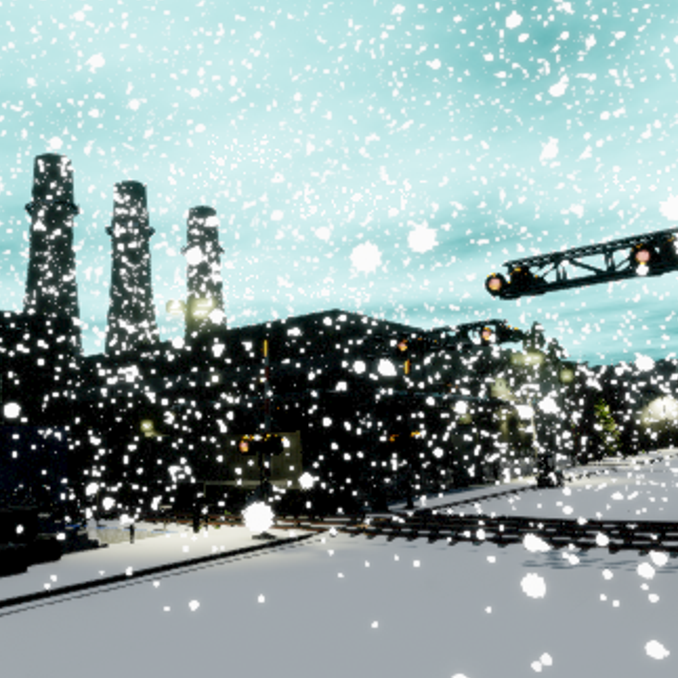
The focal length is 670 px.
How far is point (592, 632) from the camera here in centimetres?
1440

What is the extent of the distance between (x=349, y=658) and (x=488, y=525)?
1789 centimetres

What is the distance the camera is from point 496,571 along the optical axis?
67.7 feet

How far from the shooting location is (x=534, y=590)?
440 cm

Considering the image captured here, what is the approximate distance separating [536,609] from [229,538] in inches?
529

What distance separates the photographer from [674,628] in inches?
581

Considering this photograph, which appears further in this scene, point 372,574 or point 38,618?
point 372,574

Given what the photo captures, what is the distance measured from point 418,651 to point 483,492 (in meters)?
34.3

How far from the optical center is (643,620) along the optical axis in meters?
15.4

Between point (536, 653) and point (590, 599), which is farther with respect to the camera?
point (590, 599)

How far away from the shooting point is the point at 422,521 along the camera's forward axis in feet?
101

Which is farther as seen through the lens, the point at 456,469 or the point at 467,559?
the point at 456,469

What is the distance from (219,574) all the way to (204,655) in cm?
817

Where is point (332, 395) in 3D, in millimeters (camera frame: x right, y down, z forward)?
(-698, 3079, 37390)

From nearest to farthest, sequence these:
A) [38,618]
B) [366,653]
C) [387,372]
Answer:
[387,372] → [366,653] → [38,618]

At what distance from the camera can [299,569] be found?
69.3 feet

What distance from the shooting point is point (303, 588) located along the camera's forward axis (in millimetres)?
18420

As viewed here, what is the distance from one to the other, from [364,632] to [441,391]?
121 ft

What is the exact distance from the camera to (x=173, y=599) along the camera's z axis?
56.3 feet

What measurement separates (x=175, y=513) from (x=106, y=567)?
1525 centimetres

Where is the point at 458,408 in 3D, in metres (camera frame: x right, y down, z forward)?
(1.51, 0.93, 9.72)

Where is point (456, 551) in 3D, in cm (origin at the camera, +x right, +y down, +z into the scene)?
(366, 716, 2445)

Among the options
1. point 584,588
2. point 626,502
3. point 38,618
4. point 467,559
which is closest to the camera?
point 38,618
